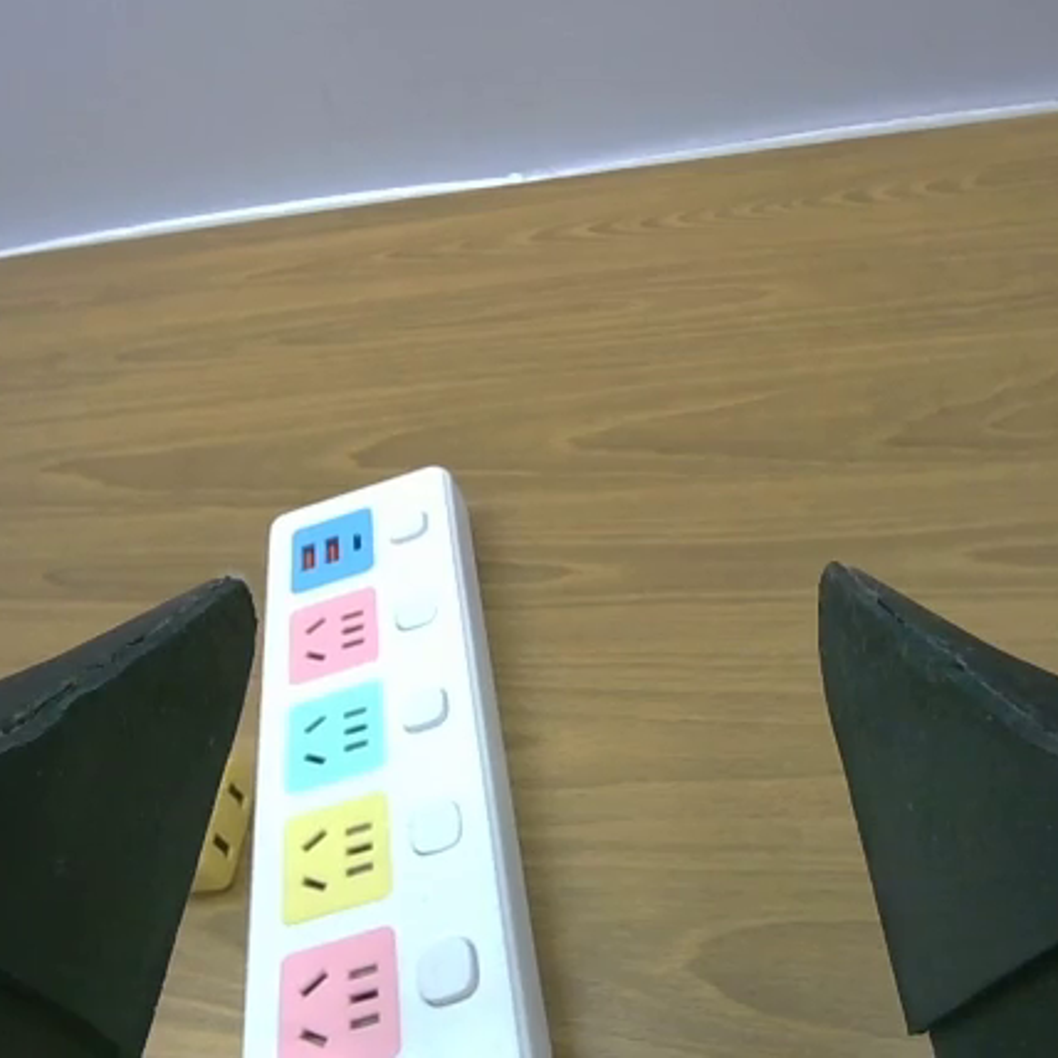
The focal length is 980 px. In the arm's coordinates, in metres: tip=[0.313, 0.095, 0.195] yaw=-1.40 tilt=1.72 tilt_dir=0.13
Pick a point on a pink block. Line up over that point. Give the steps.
Pink block: pixel (339, 990)
Where the gripper would land: (720, 1011)
Offset right in the picture ≈ -0.096 m
Offset up in the picture ≈ 0.003 m
Picture right, in the arm's axes = (cos(yaw), sin(yaw)) = (cos(-1.40), sin(-1.40)) = (0.170, -0.985)
Picture up, in the arm's axes = (-sin(yaw), cos(yaw)) = (0.985, 0.170)
Move = offset right × picture right + offset up × picture up = -0.096 × (0.170, -0.985) + 0.003 × (0.985, 0.170) = (-0.013, 0.095) m
Goal = tip + move = (0.313, 0.095) + (-0.013, 0.095) = (0.300, 0.190) m
Length of the move = √((-0.013)² + 0.095²) = 0.096 m
Lined up before moving (within 0.02 m)? 0.096 ≥ 0.02, so no
